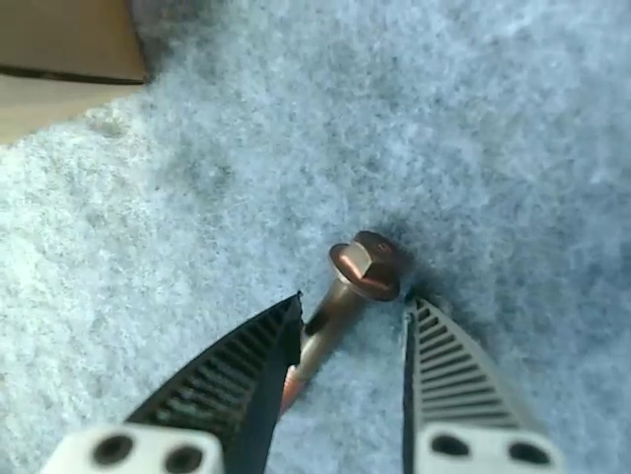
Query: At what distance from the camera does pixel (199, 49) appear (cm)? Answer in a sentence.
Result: That's 12.0cm.
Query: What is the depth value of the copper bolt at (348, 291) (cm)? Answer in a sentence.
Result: I'd say 11.5cm.
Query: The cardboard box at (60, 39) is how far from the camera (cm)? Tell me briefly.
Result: Maybe 9.8cm.
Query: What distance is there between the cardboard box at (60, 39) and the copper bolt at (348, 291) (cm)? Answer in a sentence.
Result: They're about 8.8cm apart.
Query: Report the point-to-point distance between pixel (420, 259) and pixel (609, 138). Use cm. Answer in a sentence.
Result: My estimate is 5.0cm.
